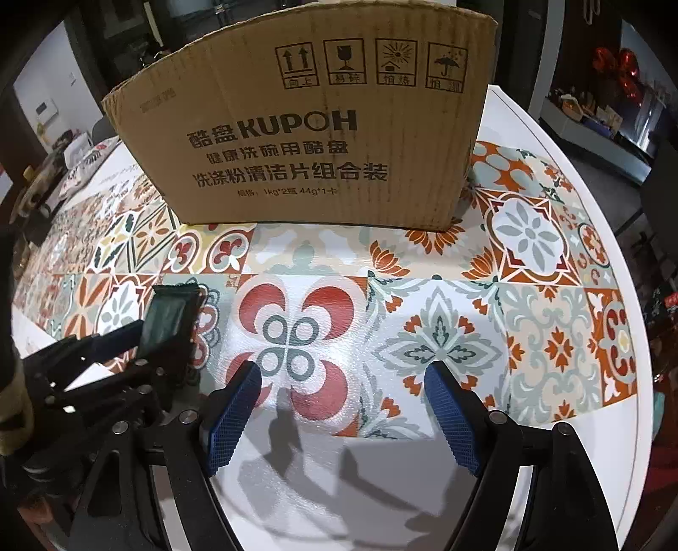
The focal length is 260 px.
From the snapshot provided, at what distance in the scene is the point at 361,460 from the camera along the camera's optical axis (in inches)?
4.72

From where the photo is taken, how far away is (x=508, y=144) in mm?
234

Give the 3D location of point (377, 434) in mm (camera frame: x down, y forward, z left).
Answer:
(77, 126, -19)

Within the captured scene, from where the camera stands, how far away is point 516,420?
0.117 metres

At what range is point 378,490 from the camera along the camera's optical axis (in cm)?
11.1

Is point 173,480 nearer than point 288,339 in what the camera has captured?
Yes

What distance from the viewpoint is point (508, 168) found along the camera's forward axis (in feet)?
0.695

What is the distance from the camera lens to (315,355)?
15.0cm

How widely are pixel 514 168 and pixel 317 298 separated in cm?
24.6

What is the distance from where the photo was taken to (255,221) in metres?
0.199

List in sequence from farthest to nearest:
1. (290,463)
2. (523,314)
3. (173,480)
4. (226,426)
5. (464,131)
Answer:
1. (523,314)
2. (290,463)
3. (464,131)
4. (226,426)
5. (173,480)

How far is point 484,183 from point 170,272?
0.294m

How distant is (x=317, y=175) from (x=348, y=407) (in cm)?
13.5

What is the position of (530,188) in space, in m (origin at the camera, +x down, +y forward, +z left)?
(-0.104, 0.198, -0.189)

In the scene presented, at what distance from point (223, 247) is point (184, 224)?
0.070m

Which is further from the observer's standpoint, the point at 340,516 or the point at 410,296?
the point at 410,296

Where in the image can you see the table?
[593,446]

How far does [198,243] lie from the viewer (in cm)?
20.2
